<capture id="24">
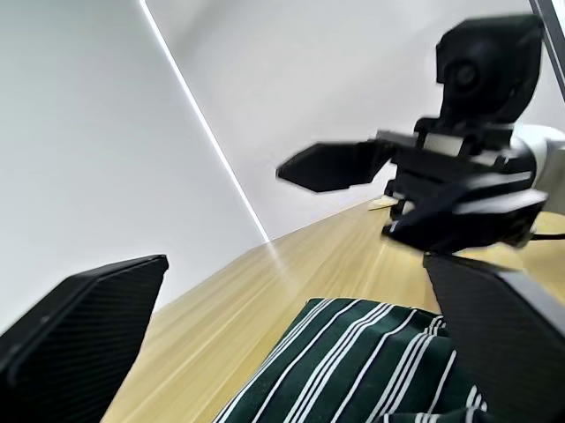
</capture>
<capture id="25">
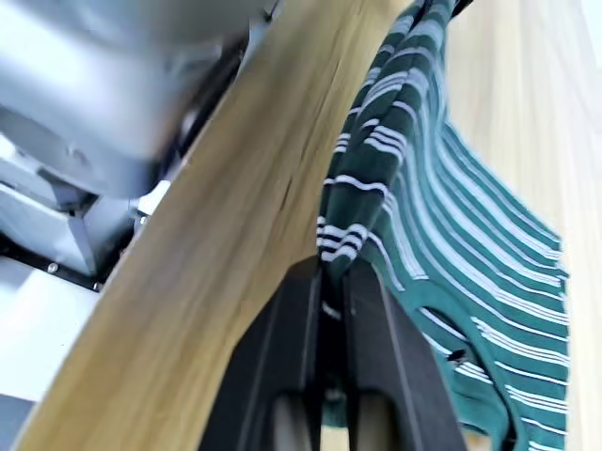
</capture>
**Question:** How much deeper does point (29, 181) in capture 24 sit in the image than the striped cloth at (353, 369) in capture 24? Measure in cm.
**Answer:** 33.7

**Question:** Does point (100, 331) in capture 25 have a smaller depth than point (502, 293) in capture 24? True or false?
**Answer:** False.

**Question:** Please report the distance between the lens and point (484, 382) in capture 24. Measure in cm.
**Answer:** 6.3

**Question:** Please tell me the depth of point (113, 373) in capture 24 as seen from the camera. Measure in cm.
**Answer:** 6.6

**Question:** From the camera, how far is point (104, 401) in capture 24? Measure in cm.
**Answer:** 6.2

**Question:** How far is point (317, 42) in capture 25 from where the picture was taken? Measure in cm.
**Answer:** 22.7

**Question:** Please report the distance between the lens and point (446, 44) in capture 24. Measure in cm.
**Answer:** 15.8

